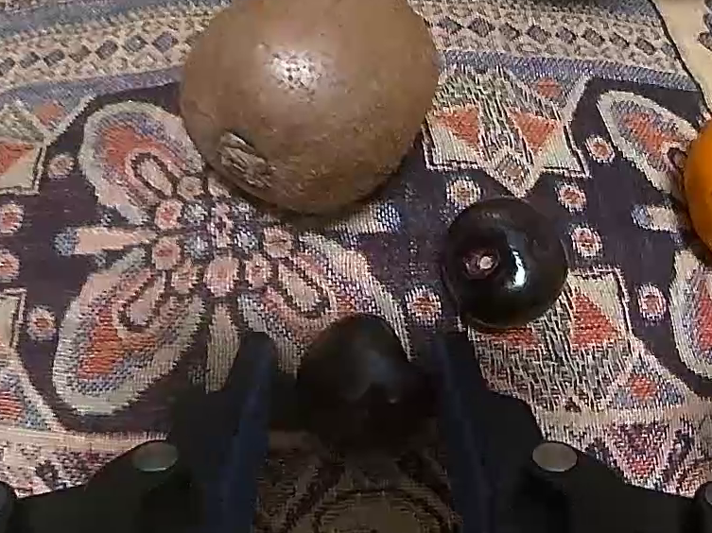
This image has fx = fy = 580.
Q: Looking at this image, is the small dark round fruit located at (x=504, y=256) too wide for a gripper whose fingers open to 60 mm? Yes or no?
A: no
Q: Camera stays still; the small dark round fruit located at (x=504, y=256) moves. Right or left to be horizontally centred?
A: left
